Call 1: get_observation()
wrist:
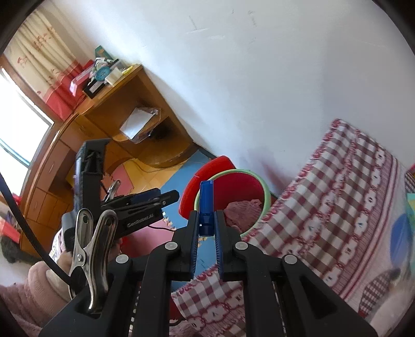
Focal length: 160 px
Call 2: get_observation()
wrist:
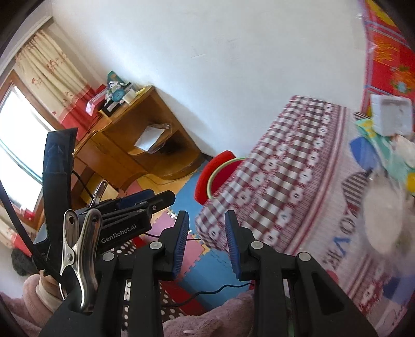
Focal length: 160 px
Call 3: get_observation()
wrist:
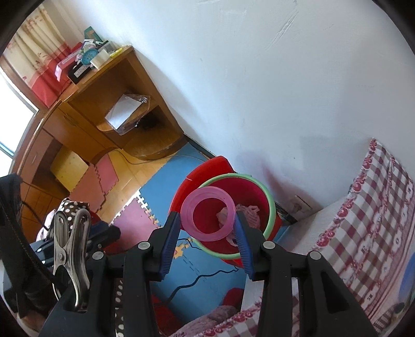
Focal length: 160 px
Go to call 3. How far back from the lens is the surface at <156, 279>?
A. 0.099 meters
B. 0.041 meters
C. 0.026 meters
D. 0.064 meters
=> D.
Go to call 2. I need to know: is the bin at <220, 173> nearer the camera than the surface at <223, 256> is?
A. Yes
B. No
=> A.
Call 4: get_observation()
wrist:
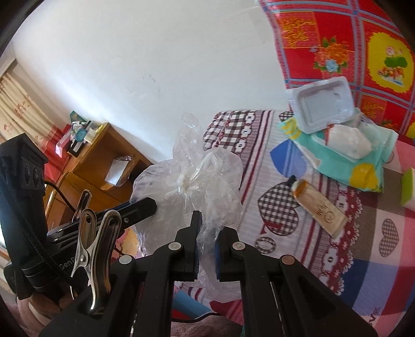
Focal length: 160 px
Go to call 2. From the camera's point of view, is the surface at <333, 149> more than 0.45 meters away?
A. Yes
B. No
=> B.
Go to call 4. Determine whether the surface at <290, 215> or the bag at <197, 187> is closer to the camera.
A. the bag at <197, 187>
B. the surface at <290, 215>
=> A.
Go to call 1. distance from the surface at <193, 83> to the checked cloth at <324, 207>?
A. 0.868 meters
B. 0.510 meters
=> B.
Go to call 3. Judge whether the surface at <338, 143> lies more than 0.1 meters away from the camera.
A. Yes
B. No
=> A.
